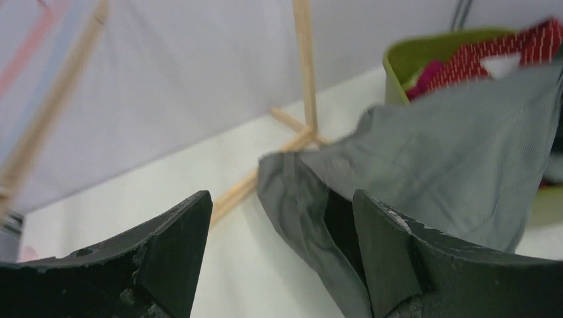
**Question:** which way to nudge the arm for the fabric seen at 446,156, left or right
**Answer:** right

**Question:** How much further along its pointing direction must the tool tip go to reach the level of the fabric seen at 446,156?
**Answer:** ~5.0cm

